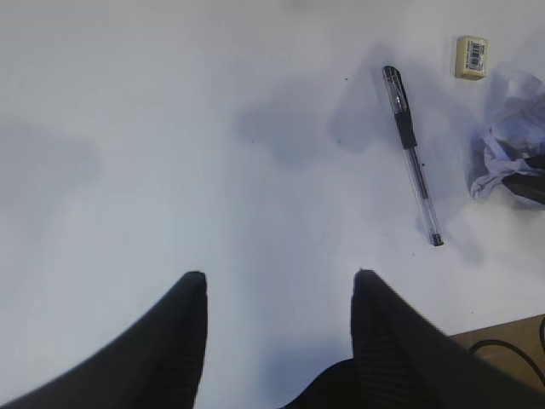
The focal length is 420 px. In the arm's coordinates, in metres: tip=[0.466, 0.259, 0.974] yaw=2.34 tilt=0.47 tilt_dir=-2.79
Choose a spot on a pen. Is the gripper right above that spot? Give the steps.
Pen: pixel (410, 153)
Where the gripper would land: (223, 247)
Gap right in the image ≈ 0.152 m
Gap up in the image ≈ 0.075 m
Image right, in the arm's axes = (cos(yaw), sin(yaw)) = (cos(2.34), sin(2.34)) = (-0.696, 0.718)
Image up, in the arm's axes = (-sin(yaw), cos(yaw)) = (-0.718, -0.696)
Move = gap right * image right + gap up * image up = 0.152 * (-0.696, 0.718) + 0.075 * (-0.718, -0.696) = (-0.160, 0.057) m
Target = tip + move = (0.466, 0.259) + (-0.160, 0.057) = (0.306, 0.316) m
Length of the move = sqrt((-0.160)^2 + 0.057^2) = 0.170 m
Lined up (within 0.02 m)? 0.170 >= 0.02, so no
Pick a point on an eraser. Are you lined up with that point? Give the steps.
Eraser: pixel (473, 57)
Where the gripper would land: (223, 247)
Gap right in the image ≈ 0.203 m
Gap up in the image ≈ 0.155 m
Image right, in the arm's axes = (cos(yaw), sin(yaw)) = (cos(2.34), sin(2.34)) = (-0.696, 0.718)
Image up, in the arm's axes = (-sin(yaw), cos(yaw)) = (-0.718, -0.696)
Move = gap right * image right + gap up * image up = 0.203 * (-0.696, 0.718) + 0.155 * (-0.718, -0.696) = (-0.253, 0.038) m
Target = tip + move = (0.466, 0.259) + (-0.253, 0.038) = (0.213, 0.297) m
Length of the move = sqrt((-0.253)^2 + 0.038^2) = 0.256 m
Lined up (within 0.02 m)? 0.256 >= 0.02, so no
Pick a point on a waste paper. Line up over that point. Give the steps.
Waste paper: pixel (511, 145)
Where the gripper would land: (223, 247)
Gap right in the image ≈ 0.226 m
Gap up in the image ≈ 0.081 m
Image right, in the arm's axes = (cos(yaw), sin(yaw)) = (cos(2.34), sin(2.34)) = (-0.696, 0.718)
Image up, in the arm's axes = (-sin(yaw), cos(yaw)) = (-0.718, -0.696)
Move = gap right * image right + gap up * image up = 0.226 * (-0.696, 0.718) + 0.081 * (-0.718, -0.696) = (-0.215, 0.106) m
Target = tip + move = (0.466, 0.259) + (-0.215, 0.106) = (0.251, 0.365) m
Length of the move = sqrt((-0.215)^2 + 0.106^2) = 0.240 m
Lined up before moving (within 0.02 m)? 0.240 >= 0.02, so no
